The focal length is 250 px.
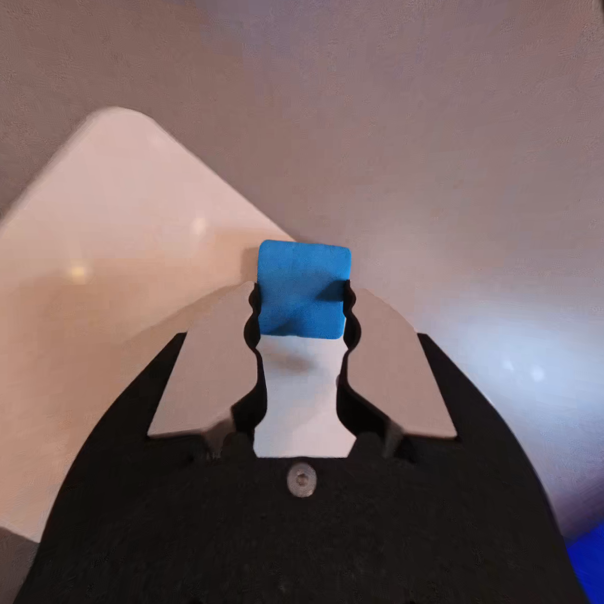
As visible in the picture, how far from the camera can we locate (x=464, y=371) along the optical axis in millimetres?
179

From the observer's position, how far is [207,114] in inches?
5.54

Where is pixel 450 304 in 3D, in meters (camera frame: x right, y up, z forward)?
(0.101, -0.002, 0.172)

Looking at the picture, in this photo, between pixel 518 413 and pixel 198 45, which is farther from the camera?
pixel 518 413

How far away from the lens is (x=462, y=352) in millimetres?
177

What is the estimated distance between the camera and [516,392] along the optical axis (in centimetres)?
18.7

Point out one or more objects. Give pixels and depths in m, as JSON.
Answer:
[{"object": "blue foam eraser", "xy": [302, 289], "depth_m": 0.134}, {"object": "grey bench", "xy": [425, 131], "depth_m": 0.159}, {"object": "whiteboard", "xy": [108, 261], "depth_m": 0.140}]

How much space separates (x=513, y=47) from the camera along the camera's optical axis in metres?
0.161

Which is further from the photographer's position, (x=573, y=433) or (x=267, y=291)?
(x=573, y=433)

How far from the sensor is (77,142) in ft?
0.434

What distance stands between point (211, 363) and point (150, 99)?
0.490 feet

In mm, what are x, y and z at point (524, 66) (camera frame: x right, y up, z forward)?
(144, 152, 163)

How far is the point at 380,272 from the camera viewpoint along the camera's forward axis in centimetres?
16.3

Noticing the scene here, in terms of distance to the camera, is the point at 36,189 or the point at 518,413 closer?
the point at 36,189

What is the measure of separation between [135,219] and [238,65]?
102mm

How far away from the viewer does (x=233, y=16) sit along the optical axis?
138mm

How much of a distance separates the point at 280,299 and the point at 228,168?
8.2cm

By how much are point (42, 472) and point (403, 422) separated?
20.5cm
